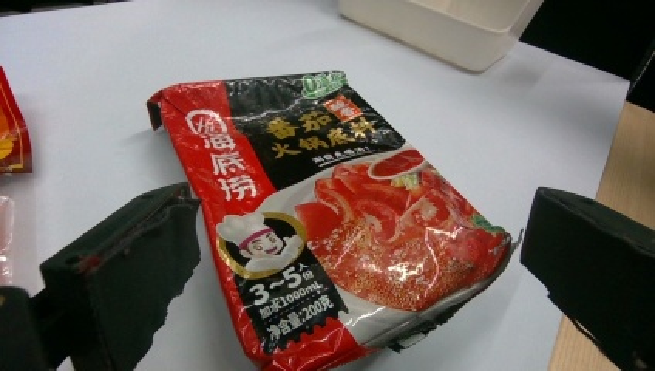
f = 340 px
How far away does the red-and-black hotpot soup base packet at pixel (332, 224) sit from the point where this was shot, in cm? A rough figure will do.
~15 centimetres
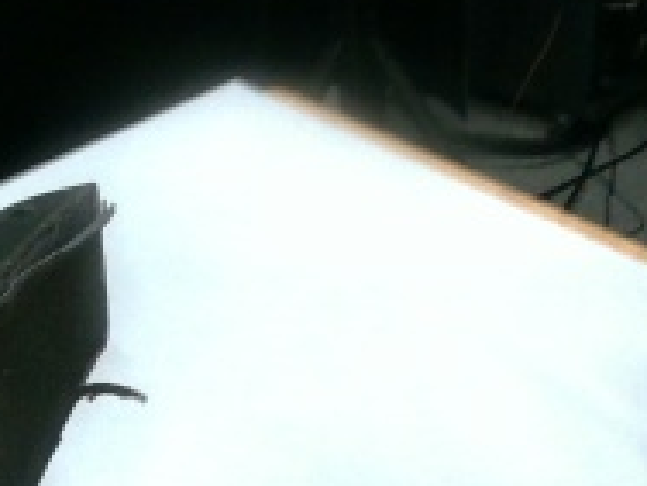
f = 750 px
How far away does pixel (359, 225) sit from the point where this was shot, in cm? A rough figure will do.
~57 centimetres
